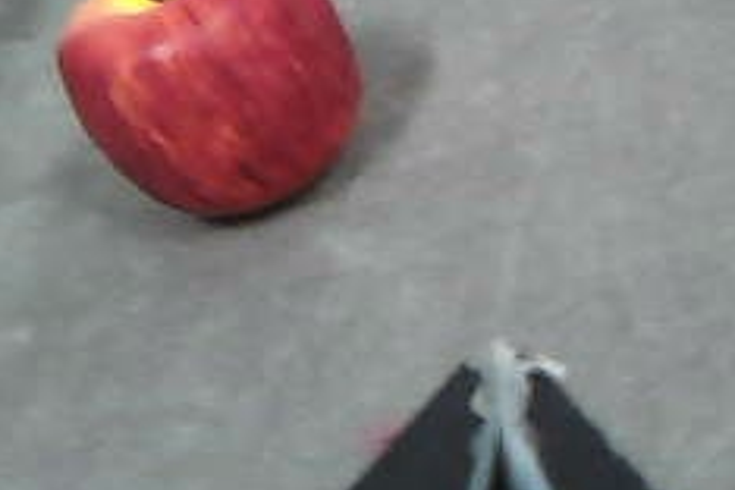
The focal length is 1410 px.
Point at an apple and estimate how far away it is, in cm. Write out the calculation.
Position in the image: (208, 64)
Edge pixels: (90, 134), (334, 12)
Span in pixels = sqrt((334 - 90)^2 + (134 - 12)^2) = 273 px
True span: about 6.8 cm
Depth = focal length * true span / span in pixels = 1410 * 6.8 / 273 = 35.1 cm
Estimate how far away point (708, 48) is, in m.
0.379
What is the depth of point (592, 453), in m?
0.109
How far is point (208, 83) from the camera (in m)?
0.341
